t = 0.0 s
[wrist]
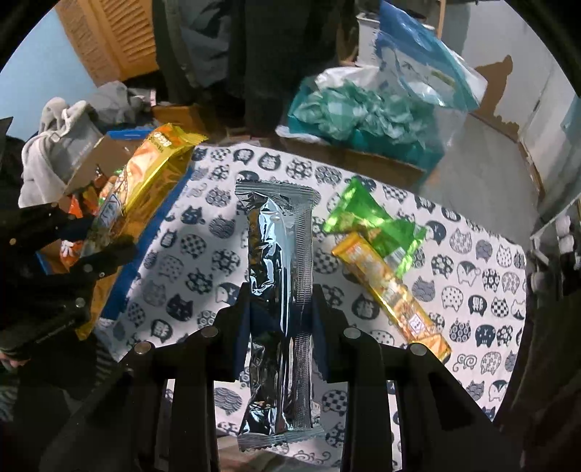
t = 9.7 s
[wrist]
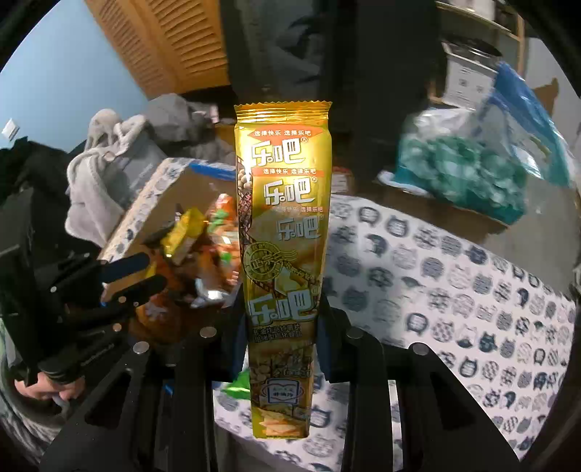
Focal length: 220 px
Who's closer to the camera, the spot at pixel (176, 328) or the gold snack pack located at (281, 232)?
gold snack pack located at (281, 232)
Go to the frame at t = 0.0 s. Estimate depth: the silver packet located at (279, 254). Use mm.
99
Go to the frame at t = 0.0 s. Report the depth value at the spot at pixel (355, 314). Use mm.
269
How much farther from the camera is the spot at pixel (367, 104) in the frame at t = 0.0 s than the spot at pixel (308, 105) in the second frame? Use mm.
277
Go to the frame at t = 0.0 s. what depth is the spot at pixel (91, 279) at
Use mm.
107
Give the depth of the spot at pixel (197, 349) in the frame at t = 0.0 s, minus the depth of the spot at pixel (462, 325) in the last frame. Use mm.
-173
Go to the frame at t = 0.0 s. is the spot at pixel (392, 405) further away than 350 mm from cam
no
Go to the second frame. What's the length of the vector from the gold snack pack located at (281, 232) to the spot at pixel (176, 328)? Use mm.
289
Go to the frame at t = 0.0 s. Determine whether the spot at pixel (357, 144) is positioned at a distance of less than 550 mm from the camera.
yes
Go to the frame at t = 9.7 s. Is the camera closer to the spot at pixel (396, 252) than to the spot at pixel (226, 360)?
no
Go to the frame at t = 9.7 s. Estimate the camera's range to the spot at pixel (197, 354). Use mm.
66
